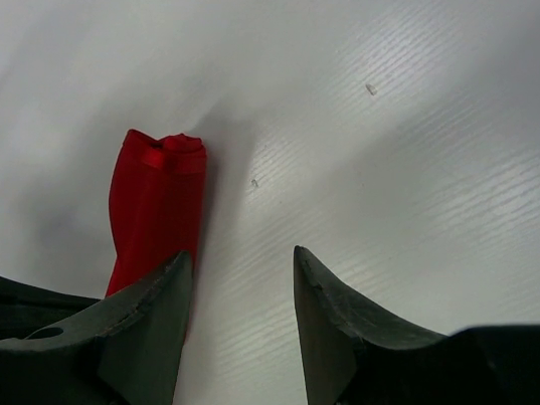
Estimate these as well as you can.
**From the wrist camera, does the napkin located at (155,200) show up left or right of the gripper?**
Should be left.

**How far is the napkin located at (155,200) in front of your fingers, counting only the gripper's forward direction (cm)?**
Around 5.6 cm forward.

